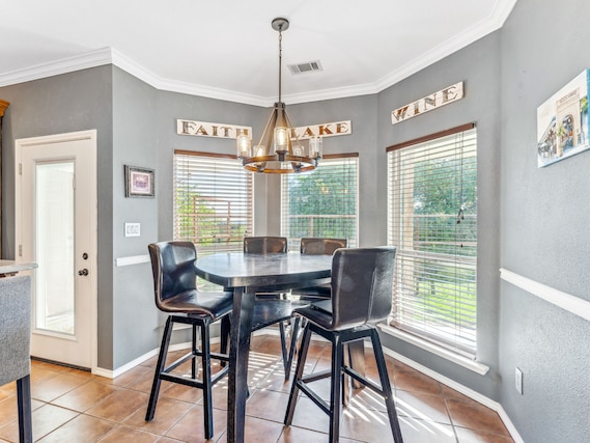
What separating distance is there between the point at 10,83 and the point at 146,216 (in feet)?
5.90

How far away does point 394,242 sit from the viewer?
325cm

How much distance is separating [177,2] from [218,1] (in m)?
0.27

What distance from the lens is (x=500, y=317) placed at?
233 cm

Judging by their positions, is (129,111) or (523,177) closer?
(523,177)

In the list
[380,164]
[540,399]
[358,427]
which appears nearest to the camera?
[540,399]

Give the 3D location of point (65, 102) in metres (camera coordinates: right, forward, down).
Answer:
(-2.02, 2.88, -1.05)

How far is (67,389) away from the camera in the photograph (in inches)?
99.3

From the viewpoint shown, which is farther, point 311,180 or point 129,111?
point 311,180

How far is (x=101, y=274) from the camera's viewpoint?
2786mm

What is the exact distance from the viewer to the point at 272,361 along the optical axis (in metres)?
3.08

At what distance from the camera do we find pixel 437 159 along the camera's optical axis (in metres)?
2.81

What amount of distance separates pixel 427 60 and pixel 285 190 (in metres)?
1.84

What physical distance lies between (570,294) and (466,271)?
1.18m

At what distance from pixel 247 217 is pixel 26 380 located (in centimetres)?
255

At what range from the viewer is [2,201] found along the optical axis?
10.2 ft

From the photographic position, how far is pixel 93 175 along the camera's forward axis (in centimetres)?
278

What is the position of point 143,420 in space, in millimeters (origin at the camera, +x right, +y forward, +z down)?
(-986, 2142, 1296)

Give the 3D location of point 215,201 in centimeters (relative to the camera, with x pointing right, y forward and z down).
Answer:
(-87, 361, -21)

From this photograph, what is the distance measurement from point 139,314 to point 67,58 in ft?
7.60

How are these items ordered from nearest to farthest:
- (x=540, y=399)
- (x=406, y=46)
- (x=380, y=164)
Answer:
(x=540, y=399)
(x=406, y=46)
(x=380, y=164)

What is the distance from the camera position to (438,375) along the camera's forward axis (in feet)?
9.07

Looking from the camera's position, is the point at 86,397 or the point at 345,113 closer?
the point at 86,397
